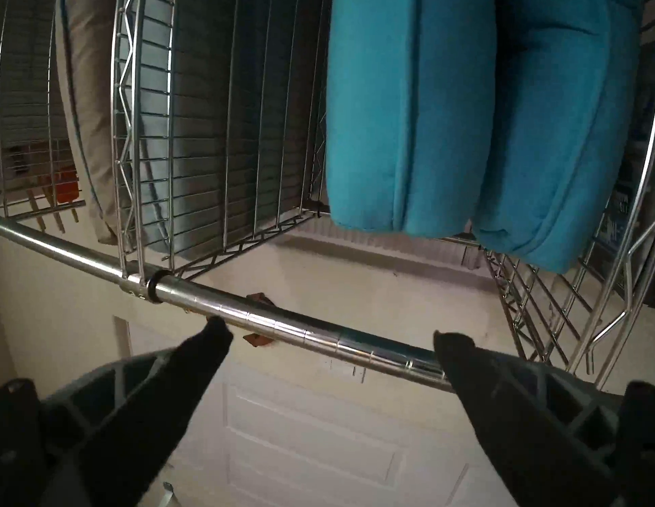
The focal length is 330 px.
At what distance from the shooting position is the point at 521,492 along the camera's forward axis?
0.202ft

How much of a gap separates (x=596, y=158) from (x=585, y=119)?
22mm

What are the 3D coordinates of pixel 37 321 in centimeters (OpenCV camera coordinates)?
(-139.7, 32.4, 138.9)

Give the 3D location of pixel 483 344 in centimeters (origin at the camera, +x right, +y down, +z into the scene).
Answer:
(35.2, 20.6, 71.7)

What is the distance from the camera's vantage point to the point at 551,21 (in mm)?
148

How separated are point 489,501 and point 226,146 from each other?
46.49 inches

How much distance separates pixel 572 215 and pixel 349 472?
1122mm

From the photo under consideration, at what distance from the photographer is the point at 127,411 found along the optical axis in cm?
6.6

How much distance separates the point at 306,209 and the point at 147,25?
442mm

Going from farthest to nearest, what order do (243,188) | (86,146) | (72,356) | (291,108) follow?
1. (72,356)
2. (291,108)
3. (243,188)
4. (86,146)

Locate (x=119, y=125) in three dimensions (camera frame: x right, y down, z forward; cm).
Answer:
(-16.8, -10.4, 24.9)

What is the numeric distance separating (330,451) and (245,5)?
3.738 feet

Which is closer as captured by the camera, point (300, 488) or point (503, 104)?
point (503, 104)

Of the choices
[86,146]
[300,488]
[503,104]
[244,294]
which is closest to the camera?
[503,104]

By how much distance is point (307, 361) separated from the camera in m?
0.89

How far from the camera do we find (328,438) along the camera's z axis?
1.00m

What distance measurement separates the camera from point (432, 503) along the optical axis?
94.6cm

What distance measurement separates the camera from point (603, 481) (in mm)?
43

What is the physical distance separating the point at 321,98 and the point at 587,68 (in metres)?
0.54

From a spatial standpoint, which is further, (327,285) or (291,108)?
(327,285)

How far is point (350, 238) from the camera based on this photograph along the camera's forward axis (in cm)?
80.0

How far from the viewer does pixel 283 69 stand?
0.47 metres

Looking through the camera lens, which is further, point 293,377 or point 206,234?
point 293,377
